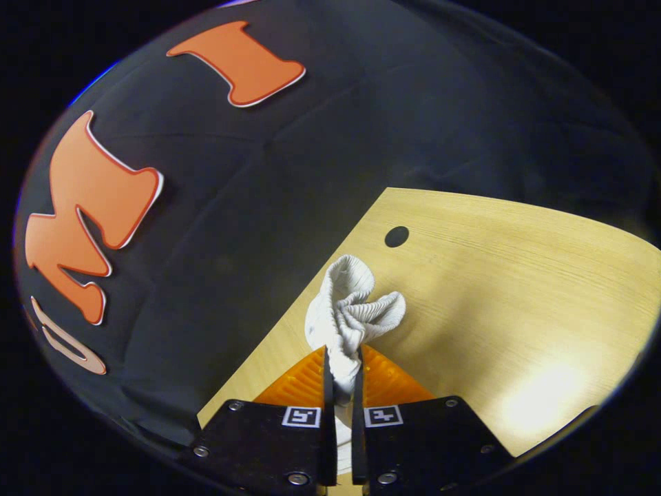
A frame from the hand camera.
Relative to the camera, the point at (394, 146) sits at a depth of 44.7 cm.
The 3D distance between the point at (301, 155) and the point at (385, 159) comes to 19.7 cm.
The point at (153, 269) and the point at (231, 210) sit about 21.6 cm from each other.
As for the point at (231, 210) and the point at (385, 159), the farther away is the point at (385, 159).
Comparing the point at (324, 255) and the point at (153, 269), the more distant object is the point at (324, 255).
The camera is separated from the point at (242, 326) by 47.4 cm.
